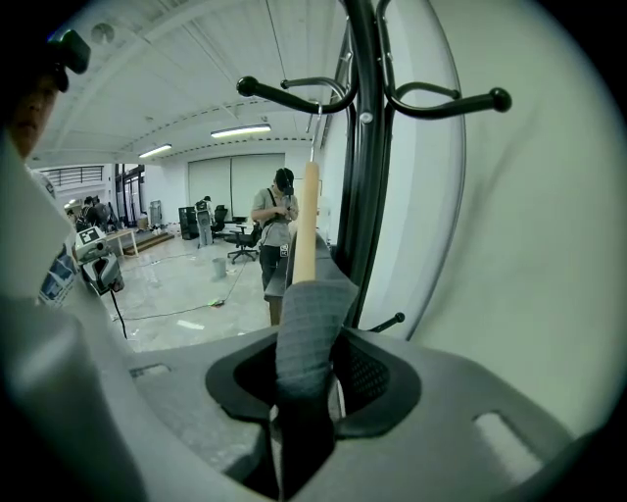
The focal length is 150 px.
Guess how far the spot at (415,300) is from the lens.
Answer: roughly 49 centimeters
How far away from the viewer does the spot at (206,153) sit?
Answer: roughly 352 centimeters
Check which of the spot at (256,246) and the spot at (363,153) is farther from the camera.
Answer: the spot at (256,246)
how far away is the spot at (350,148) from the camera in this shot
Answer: roughly 15 centimeters
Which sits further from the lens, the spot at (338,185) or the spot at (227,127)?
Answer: the spot at (227,127)
